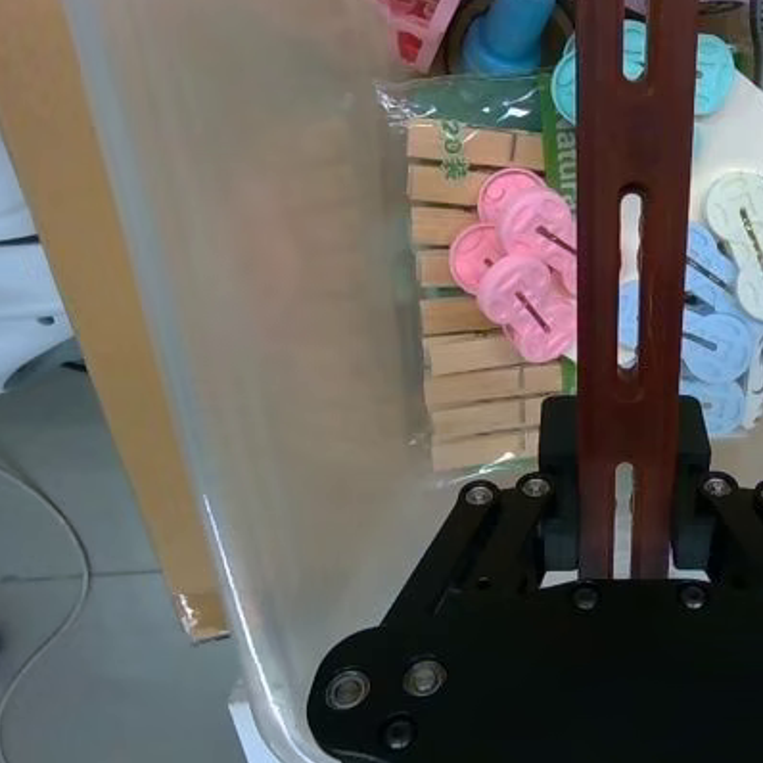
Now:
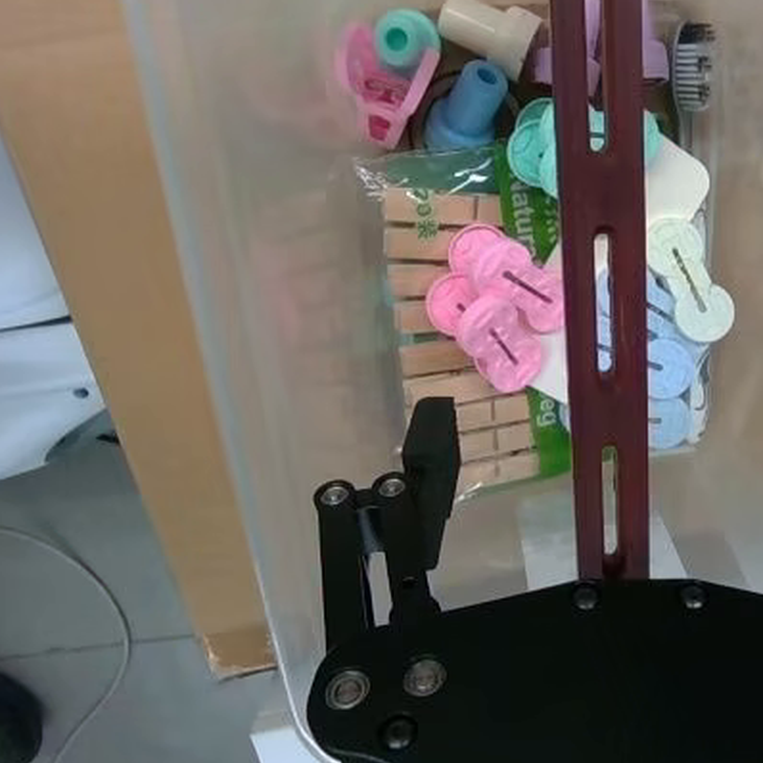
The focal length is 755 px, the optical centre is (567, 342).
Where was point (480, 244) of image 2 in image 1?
[514, 191]
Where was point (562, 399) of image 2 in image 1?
hidden
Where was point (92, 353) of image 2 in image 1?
[60, 278]
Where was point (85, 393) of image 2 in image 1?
[50, 321]
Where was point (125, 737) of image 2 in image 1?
[83, 669]
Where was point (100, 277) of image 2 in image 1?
[72, 195]
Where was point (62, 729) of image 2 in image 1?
[16, 659]
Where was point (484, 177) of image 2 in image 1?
[525, 111]
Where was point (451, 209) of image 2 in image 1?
[484, 147]
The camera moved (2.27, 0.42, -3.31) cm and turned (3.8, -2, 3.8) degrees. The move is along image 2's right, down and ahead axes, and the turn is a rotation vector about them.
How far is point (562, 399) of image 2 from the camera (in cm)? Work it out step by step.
Same point in image 1: hidden, so can't triangulate
Depth by eye ≈ 31.3 cm
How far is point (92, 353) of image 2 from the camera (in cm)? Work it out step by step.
Same point in image 1: (60, 278)
Lens distortion: small
Corrected for the turn = (60, 278) rotated by (-3.8, 2, -3.8) degrees = (97, 361)
Shift in y = 361 - 353 = 8 px, too small to triangulate
Depth by eye ≈ 33.6 cm
